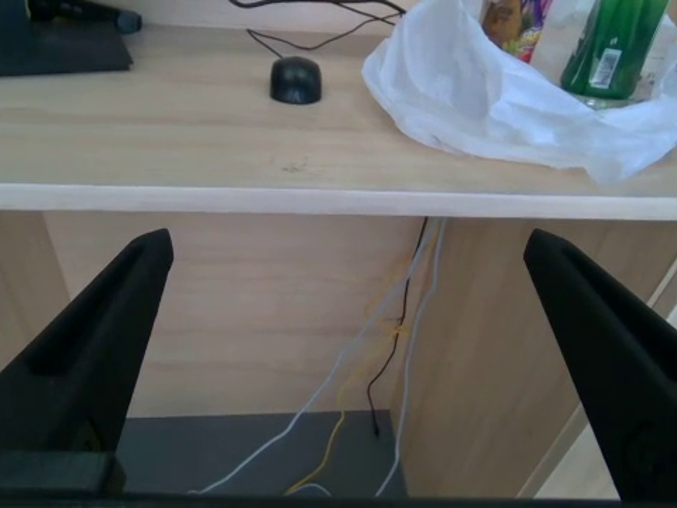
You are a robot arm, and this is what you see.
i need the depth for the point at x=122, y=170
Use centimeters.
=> It's about 30.6 cm away.
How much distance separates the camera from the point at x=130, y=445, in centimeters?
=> It's 110.2 cm away.
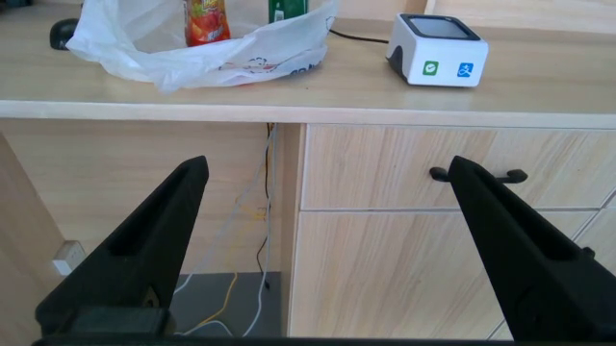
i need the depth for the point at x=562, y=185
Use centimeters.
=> It's about 44.3 cm away.
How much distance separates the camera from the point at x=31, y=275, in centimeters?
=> It's 91.3 cm away.
